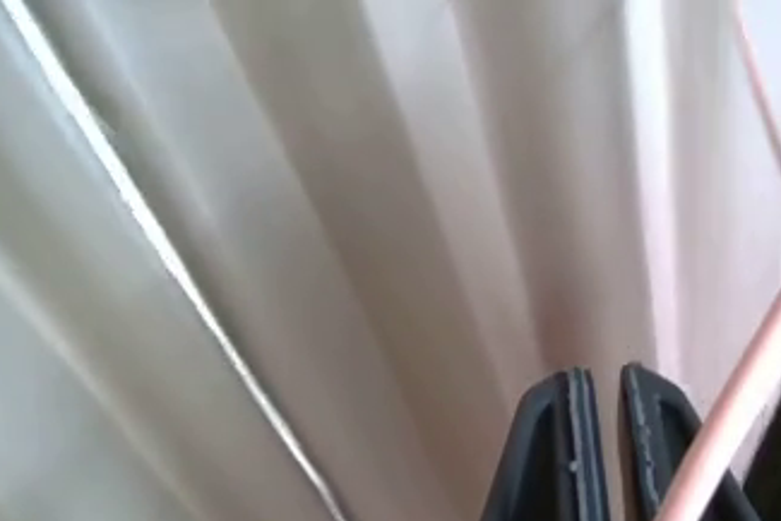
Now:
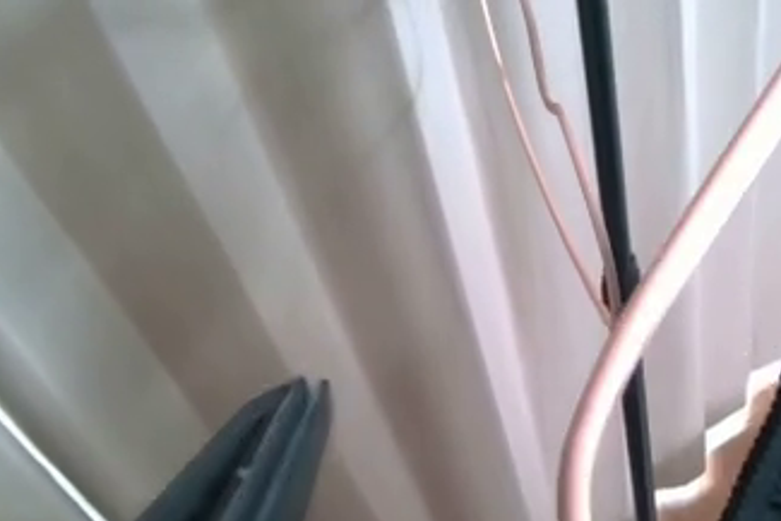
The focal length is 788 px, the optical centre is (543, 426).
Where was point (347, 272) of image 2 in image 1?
[522, 177]
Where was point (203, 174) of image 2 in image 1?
[397, 55]
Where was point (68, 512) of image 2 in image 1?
[227, 375]
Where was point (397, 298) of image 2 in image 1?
[568, 212]
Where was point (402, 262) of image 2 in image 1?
[579, 175]
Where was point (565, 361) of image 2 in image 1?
[727, 304]
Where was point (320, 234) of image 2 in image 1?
[503, 133]
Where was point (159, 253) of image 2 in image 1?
[345, 132]
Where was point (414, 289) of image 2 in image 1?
[587, 205]
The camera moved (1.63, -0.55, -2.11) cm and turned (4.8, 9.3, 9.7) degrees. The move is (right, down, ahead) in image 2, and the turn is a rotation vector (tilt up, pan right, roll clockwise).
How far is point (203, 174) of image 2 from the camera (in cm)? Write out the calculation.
Same point in image 1: (397, 55)
Lens distortion: small
With the camera's turn undone = (397, 55) rotated by (-4.8, -9.3, -9.7) degrees = (210, 157)
Parallax in y = 157 - 174 = -17 px
Pixels from centre = 157 - 426 = -269 px
Depth = (focal length * move down - pixels from centre * move ahead) / parallax = (788 * (-0.55) - (-269) * (-2.11)) / (-17) = (-433.4 - 567.59) / (-17) = -1000.99 / (-17) = 58.9 cm
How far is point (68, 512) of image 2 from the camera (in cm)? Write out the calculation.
Same point in image 1: (227, 375)
Lens distortion: small
With the camera's turn undone = (227, 375) rotated by (-4.8, -9.3, -9.7) degrees = (68, 509)
Parallax in y = 509 - 512 = -3 px, too small to triangulate
Estimated depth: about 62.0 cm
